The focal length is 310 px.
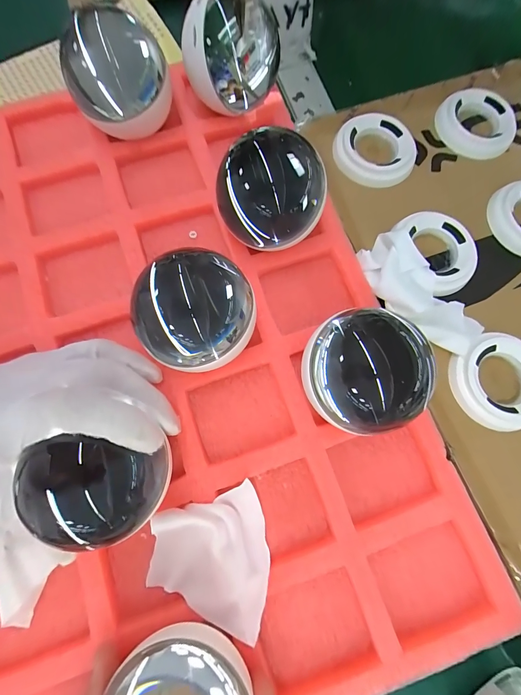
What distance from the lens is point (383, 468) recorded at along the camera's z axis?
21.6 centimetres

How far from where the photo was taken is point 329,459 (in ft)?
0.688

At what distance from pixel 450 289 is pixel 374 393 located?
134 millimetres

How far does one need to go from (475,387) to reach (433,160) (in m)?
0.208

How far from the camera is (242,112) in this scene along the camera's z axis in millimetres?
274

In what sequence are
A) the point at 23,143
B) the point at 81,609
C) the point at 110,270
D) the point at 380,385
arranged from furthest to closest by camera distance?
the point at 23,143 > the point at 110,270 > the point at 81,609 > the point at 380,385

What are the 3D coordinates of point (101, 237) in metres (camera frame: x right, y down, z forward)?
(-0.128, -0.088, 0.248)

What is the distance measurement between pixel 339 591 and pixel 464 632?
0.245ft

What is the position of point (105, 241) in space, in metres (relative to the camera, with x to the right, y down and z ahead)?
(-0.125, -0.085, 0.249)

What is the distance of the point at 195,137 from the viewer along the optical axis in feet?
0.894

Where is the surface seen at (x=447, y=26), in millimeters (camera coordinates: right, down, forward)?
(285, -489, 471)

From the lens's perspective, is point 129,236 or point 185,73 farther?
point 185,73

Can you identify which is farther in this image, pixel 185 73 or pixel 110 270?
pixel 185 73

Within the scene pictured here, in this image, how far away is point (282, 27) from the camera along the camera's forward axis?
30.2cm

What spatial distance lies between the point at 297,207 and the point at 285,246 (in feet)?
0.107

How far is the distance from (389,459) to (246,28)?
29.8 centimetres

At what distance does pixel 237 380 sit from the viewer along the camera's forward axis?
229 mm

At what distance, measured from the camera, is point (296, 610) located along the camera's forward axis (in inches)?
7.72

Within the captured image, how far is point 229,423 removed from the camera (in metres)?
0.223

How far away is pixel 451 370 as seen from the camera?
0.234m

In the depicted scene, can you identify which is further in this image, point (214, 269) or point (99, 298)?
point (99, 298)

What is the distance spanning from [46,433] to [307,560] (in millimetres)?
168

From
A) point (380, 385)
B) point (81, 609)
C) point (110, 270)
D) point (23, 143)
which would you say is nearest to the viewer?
point (380, 385)
